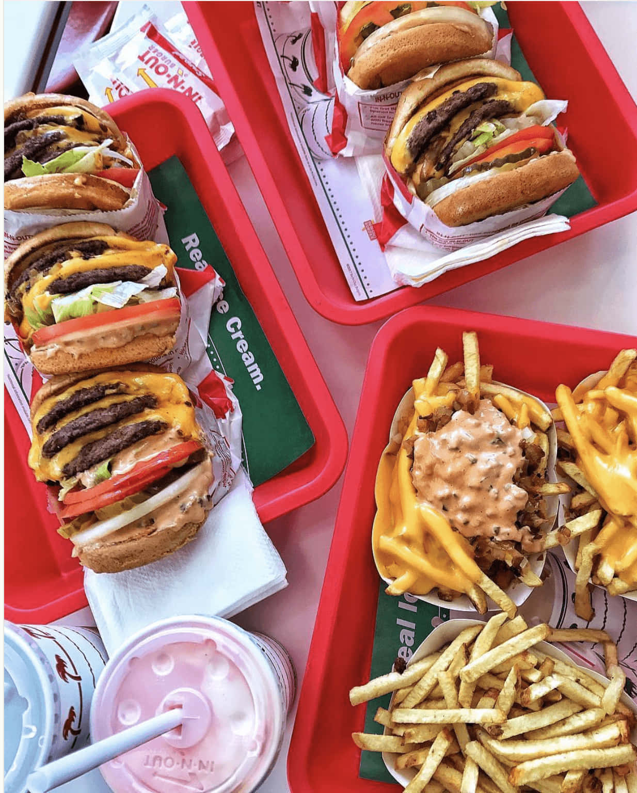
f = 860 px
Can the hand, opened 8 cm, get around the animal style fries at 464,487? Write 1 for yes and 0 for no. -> 0
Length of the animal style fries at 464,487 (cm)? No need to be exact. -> 16 cm.
